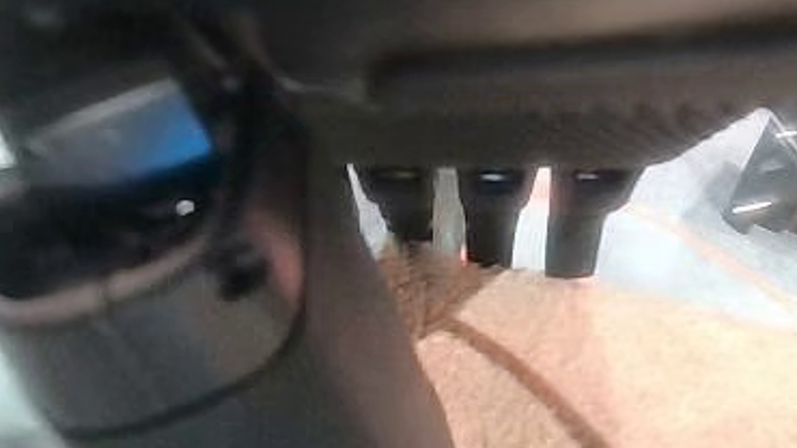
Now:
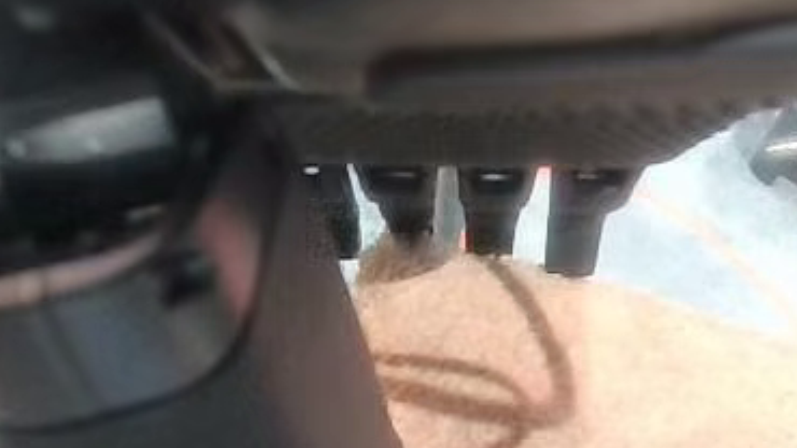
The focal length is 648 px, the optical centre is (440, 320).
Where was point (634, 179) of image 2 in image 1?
on the gripper
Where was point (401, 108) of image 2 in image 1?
on the gripper
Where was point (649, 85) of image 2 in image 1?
on the gripper
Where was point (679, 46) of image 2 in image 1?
on the gripper
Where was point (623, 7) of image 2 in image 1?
on the gripper
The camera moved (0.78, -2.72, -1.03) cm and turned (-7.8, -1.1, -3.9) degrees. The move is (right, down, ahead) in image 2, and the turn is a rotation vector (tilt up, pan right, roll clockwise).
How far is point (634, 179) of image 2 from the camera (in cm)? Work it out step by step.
In image 1: it moves with the camera, so can't triangulate
Depth ≈ 11.0 cm
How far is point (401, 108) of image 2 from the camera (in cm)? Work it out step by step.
In image 1: it moves with the camera, so can't triangulate
Depth ≈ 6.4 cm
